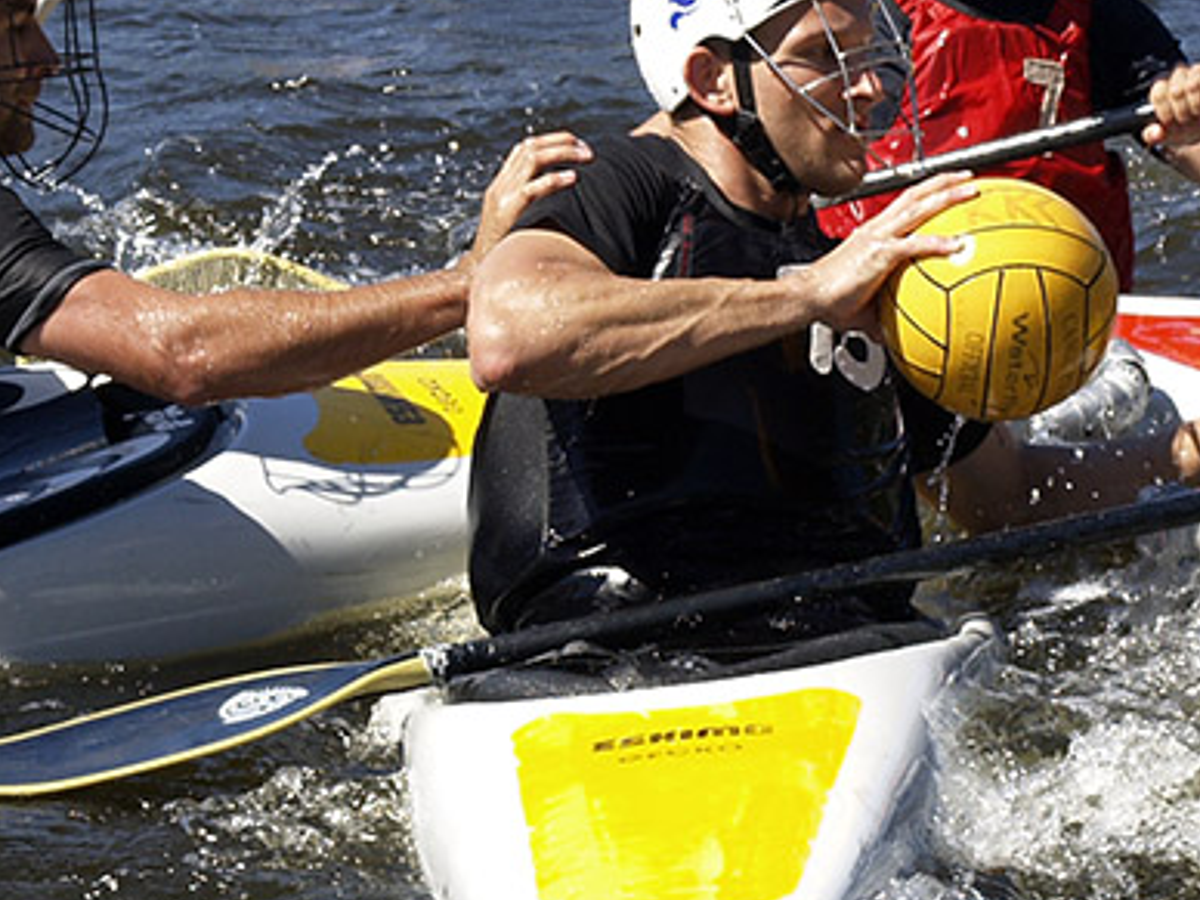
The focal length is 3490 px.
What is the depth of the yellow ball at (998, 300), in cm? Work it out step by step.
Edges: (998, 179), (998, 421)
Actual size ≈ 31.7 cm
Apparent size = 421 − 179 = 242 px
Distance from the camera = focal length × actual size / apparent size = 3490 × 31.7 / 242 = 457.2 cm
